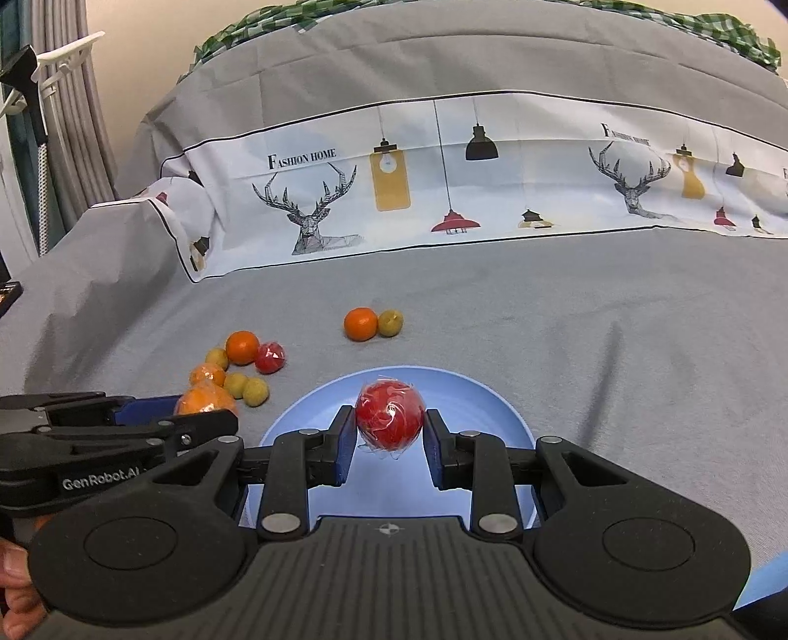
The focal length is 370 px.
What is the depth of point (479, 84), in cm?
52.4
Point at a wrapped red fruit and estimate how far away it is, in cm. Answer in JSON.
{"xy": [389, 416], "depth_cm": 13.7}
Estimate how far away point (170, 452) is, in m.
0.139
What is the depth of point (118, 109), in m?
0.714
